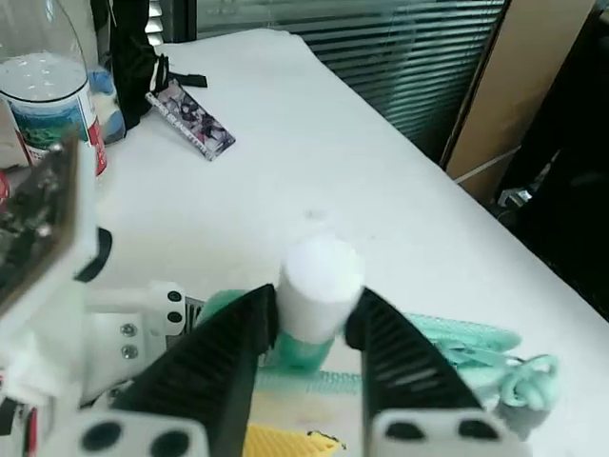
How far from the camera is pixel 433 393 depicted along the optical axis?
89mm

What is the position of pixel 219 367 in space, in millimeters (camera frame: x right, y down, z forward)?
(-22, 31, 97)

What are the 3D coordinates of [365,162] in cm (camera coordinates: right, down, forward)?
(6.8, -8.8, 56.7)

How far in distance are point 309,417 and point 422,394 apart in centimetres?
27.0

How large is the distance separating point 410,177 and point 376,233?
12.2cm

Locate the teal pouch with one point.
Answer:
(447,332)

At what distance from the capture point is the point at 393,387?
0.300ft

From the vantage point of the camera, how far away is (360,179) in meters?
0.54

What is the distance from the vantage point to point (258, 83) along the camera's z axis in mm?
634

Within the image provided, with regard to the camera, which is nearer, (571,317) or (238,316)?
(238,316)

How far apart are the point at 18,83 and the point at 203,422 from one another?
1.138 ft

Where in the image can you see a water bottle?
(48, 87)

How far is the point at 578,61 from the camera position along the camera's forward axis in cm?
139.6

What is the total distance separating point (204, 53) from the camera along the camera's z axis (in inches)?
25.77

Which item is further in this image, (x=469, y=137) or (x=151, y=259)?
(x=469, y=137)

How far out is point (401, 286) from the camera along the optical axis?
0.44 m

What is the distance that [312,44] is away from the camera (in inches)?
34.14

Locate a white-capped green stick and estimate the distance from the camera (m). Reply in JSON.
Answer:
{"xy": [319, 282], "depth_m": 0.124}

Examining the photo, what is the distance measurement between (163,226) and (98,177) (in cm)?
7.9

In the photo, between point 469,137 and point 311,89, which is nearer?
point 311,89
